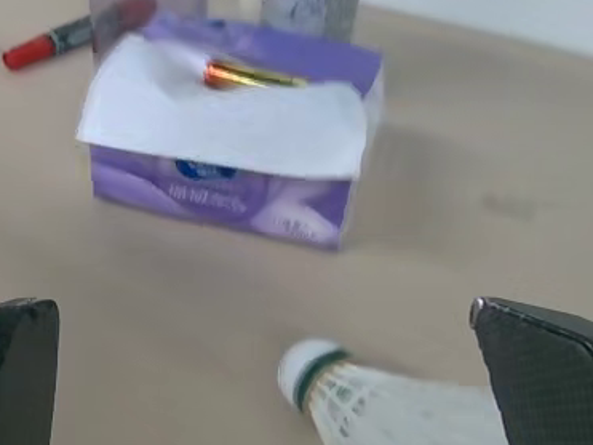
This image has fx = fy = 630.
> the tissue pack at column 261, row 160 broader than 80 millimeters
yep
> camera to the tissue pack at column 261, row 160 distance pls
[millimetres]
Depth: 263 millimeters.
